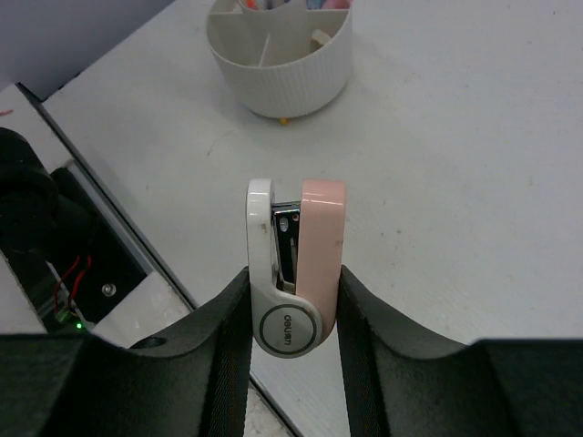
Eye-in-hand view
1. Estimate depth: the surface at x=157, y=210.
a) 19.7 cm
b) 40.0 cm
b
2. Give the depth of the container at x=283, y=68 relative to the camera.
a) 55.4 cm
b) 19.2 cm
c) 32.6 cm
c
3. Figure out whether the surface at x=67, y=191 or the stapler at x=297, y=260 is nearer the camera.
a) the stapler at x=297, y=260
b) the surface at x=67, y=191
a
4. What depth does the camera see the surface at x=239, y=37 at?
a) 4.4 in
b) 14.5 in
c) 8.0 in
b
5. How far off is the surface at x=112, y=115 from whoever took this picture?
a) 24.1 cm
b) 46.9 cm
b
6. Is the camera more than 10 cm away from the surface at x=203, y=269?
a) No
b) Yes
b
